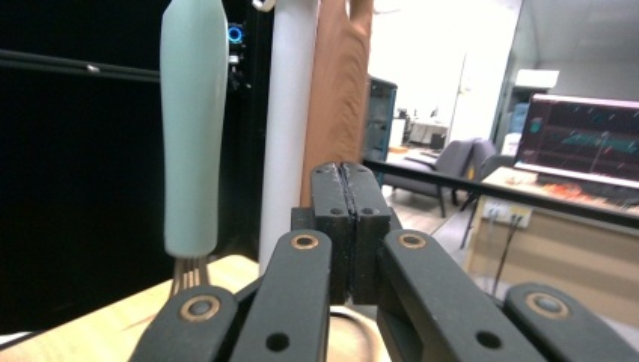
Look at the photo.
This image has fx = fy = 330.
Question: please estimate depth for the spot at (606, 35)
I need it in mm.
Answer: Looks like 3800 mm.

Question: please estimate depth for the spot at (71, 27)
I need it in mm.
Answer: Looks like 910 mm.

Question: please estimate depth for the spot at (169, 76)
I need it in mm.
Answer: Looks like 116 mm.

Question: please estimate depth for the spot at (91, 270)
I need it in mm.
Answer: Looks like 1101 mm.

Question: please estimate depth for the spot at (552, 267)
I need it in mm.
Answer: Looks like 1318 mm.

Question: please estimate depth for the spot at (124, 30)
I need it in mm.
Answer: Looks like 1021 mm.

